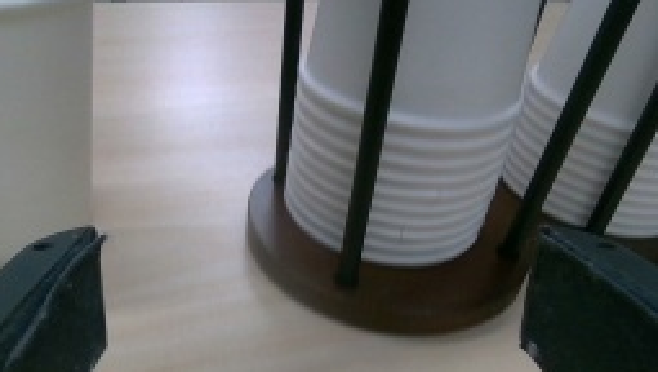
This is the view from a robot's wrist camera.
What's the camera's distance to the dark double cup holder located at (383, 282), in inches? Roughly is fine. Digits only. 7
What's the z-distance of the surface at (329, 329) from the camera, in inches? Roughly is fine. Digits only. 7
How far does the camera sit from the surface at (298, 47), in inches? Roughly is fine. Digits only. 8
